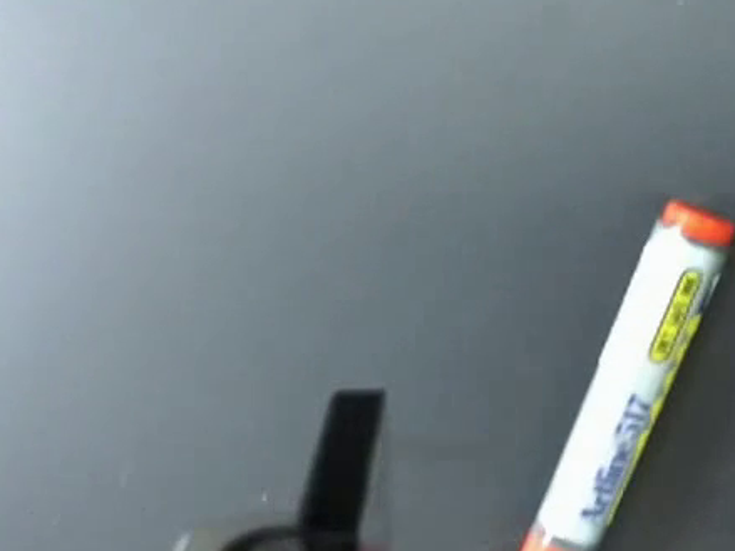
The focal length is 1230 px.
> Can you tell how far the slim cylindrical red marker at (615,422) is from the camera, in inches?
roughly 11.7in
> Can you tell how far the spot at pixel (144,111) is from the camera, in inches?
roughly 13.3in
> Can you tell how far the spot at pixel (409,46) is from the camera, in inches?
roughly 12.3in
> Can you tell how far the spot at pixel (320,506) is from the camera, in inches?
roughly 5.0in
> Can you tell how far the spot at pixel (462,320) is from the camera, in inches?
roughly 12.7in
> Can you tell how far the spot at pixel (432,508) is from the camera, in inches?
roughly 13.2in
